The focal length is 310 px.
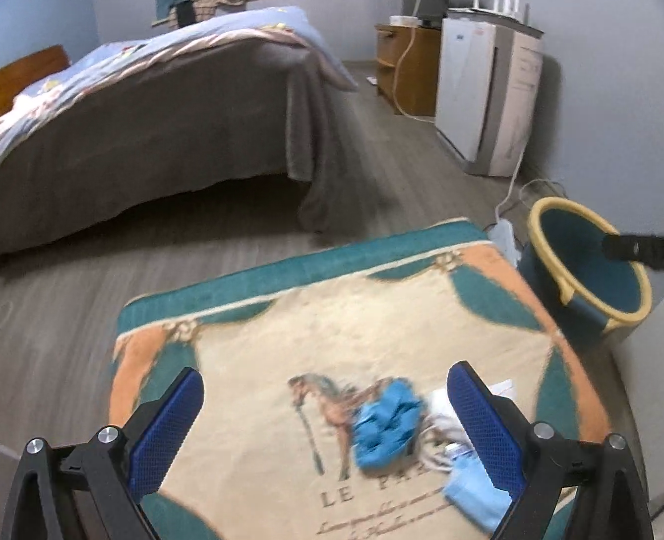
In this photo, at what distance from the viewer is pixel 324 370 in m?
0.284

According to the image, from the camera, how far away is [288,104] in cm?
57.3

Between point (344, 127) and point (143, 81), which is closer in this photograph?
point (143, 81)

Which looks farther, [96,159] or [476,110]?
[476,110]

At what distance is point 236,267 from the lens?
0.705 m

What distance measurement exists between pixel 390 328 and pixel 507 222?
57.1cm

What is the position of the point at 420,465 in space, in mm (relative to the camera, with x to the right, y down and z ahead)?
(77, 166, 215)

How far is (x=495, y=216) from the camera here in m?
0.826

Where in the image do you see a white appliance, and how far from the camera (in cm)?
(490, 94), 77.1 cm

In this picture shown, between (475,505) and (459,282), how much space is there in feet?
0.811

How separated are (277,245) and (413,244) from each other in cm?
44.6

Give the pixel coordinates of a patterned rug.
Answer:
[326, 352]

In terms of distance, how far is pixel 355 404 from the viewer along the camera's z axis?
0.853 ft

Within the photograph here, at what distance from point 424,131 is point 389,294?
1.221 m

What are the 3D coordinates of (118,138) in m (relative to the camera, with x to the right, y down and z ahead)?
(-0.547, -0.347, 0.595)

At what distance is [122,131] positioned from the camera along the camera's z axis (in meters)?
0.586

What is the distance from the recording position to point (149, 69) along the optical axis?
1.690ft

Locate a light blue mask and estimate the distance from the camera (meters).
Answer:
[474,493], 0.171 meters

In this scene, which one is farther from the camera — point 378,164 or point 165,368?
point 378,164

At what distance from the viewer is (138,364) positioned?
278 millimetres

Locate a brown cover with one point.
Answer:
(138, 133)

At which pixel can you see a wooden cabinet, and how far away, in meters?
(405, 70), 1.258 meters
